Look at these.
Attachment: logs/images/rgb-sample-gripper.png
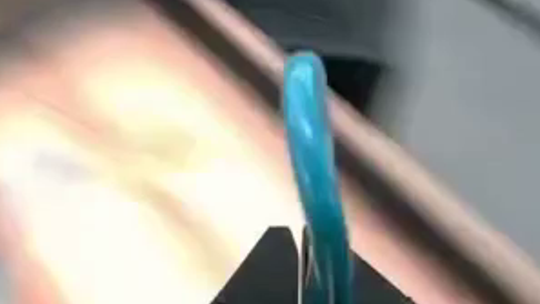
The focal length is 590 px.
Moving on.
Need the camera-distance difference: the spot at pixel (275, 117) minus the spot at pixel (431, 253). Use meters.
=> Behind the spot at pixel (431, 253), at a greater camera distance, sits the spot at pixel (275, 117), by 0.063 m.
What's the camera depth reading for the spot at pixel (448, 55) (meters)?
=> Looking through the camera, the spot at pixel (448, 55) is about 1.690 m away.
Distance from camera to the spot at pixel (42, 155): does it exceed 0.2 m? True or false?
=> true
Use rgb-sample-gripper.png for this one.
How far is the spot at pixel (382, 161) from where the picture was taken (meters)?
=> The spot at pixel (382, 161) appears at a camera distance of 0.413 m.
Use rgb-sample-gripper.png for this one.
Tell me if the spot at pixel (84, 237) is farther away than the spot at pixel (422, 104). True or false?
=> false
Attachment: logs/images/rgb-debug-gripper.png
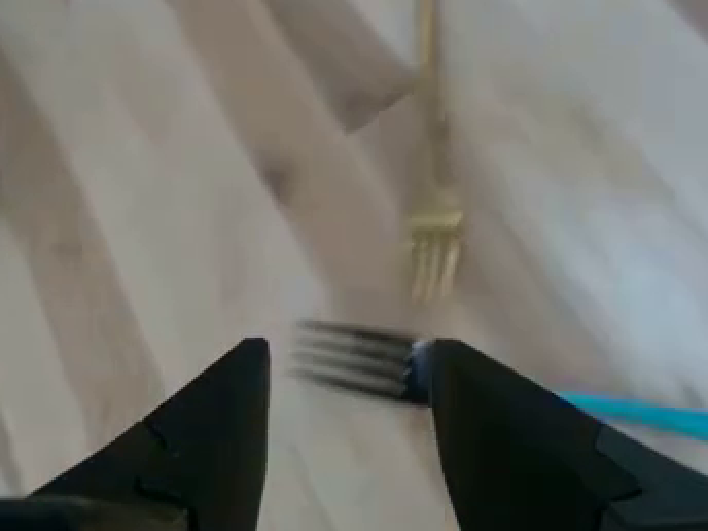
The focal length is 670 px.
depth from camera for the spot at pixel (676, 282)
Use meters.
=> From where the picture was taken, the spot at pixel (676, 282) is about 0.247 m away.
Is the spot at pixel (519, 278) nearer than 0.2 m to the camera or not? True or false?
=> false
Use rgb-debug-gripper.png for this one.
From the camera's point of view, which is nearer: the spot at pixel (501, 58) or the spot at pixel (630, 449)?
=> Depth-wise, of the spot at pixel (501, 58) and the spot at pixel (630, 449), the nearer is the spot at pixel (630, 449).
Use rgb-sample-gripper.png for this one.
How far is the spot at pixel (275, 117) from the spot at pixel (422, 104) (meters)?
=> The straight-line distance between the spot at pixel (275, 117) and the spot at pixel (422, 104) is 1.200 m.
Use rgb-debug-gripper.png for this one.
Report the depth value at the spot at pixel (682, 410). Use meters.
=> The spot at pixel (682, 410) is at a depth of 0.235 m.
